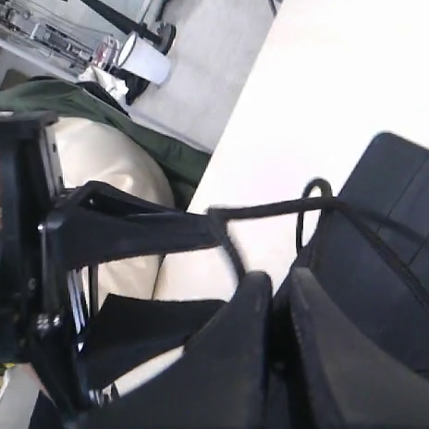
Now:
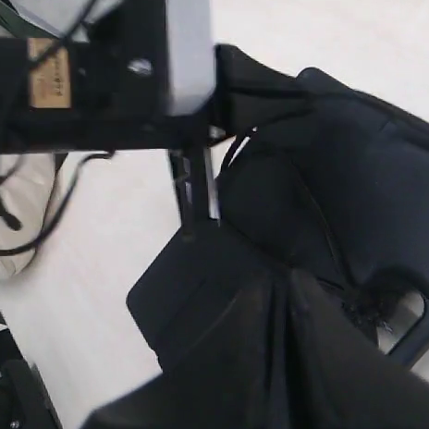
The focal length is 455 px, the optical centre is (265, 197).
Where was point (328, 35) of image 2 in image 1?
[402, 101]
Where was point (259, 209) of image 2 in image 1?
[340, 282]
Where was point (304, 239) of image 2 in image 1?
[390, 312]
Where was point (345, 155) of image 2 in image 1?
[426, 220]
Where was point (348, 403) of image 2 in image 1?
on the gripper
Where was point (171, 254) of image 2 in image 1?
hidden
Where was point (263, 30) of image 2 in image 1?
[338, 104]
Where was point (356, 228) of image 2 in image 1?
out of view
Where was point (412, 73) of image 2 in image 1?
out of view
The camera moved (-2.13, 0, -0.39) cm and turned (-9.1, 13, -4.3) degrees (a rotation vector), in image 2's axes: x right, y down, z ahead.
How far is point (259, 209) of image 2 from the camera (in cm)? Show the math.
Match in image 1: (340, 282)
Lens distortion: small
Corrected for the turn = (340, 282) rotated by (9.1, -13, 4.3) degrees = (232, 209)
Disparity in x = 232 − 259 = -27 px
Pixels from centre = 232 − 265 = -33 px
Depth = (focal length × move right − pixels from centre × move ahead) / disparity = (455 × (-2.13) − (-33) × (-0.39)) / (-27) = (-969.15 − 12.87) / (-27) = -982.02 / (-27) = 36.4 cm
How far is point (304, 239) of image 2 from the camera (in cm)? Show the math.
Match in image 1: (390, 312)
Lens distortion: small
Corrected for the turn = (390, 312) rotated by (9.1, -13, 4.3) degrees = (276, 239)
Disparity in x = 276 − 304 = -28 px
Pixels from centre = 276 − 265 = 11 px
Depth = (focal length × move right − pixels from centre × move ahead) / disparity = (455 × (-2.13) − 11 × (-0.39)) / (-28) = (-969.15 − (-4.29)) / (-28) = -964.86 / (-28) = 34.5 cm
